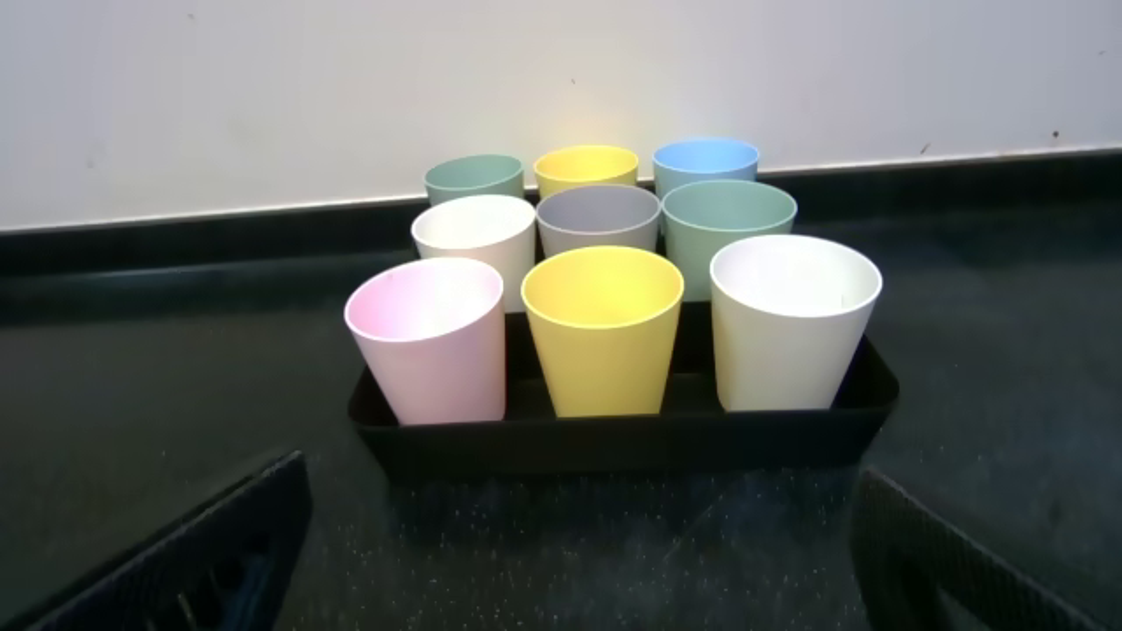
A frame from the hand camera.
[request] Would pushing the green cup at pixel x=719, y=211 to the right, as seen from the camera, move it toward the pink cup at pixel x=423, y=314?
[reply] no
[request] Which direction should a lid resting on the pink cup at pixel x=423, y=314 be shifted in the image to cover the green cup at pixel x=719, y=211 instead, left or right?
[reply] right
[request] If the picture were flipped upside down, would the pink cup at pixel x=423, y=314 be above the green cup at pixel x=719, y=211?
[reply] yes
